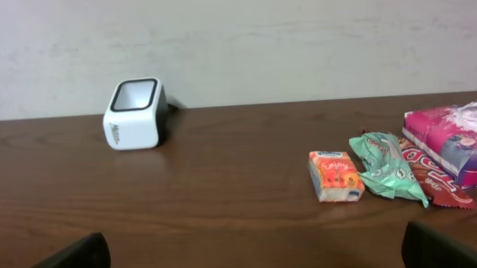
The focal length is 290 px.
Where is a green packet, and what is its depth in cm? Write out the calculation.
Pixel: (386, 166)
Opposite edges: (365, 184), (406, 164)
Span in the image = sqrt((406 - 365)^2 + (184 - 164)^2) = 46 px
Real span ≈ 5.5 cm
Depth = focal length * real span / span in the image = 290 * 5.5 / 46 = 34.7 cm
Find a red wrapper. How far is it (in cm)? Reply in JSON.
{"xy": [439, 189], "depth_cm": 32.4}
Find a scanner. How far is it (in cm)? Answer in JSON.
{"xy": [132, 114], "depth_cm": 46.5}
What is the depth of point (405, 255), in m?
0.10
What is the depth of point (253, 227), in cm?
32.8
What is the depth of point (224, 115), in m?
0.59
